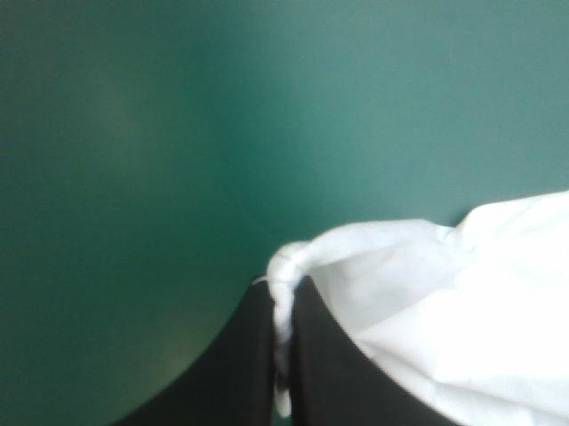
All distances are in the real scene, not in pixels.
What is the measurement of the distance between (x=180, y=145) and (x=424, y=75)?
0.144 meters

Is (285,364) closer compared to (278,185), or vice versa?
(285,364)

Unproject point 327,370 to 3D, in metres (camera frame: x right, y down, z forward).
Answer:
(0.008, 0.030, 0.073)

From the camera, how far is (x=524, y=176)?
224 millimetres

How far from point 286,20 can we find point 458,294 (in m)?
0.178

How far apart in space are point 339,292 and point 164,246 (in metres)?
0.103

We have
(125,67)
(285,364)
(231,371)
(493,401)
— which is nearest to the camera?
(231,371)

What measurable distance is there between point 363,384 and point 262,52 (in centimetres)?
22.3

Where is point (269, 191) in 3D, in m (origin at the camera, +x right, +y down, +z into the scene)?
(-0.006, 0.000, 0.248)

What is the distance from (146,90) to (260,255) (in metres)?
0.124

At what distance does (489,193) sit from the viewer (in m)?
0.227

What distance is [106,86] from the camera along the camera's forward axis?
0.906 feet

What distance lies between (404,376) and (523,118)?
0.472 feet

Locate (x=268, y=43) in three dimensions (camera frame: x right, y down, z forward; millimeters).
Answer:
(-8, -87, 260)

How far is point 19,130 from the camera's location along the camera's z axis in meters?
0.283

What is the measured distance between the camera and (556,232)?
0.696 ft

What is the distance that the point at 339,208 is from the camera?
0.785 ft

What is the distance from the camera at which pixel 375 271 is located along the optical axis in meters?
0.221

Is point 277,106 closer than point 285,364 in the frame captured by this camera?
No

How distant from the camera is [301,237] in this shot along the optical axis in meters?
0.241

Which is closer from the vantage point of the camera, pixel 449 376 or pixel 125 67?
pixel 449 376

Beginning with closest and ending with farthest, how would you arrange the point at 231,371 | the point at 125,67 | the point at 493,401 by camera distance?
the point at 231,371, the point at 493,401, the point at 125,67

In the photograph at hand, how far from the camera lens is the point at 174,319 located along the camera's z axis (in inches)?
9.74
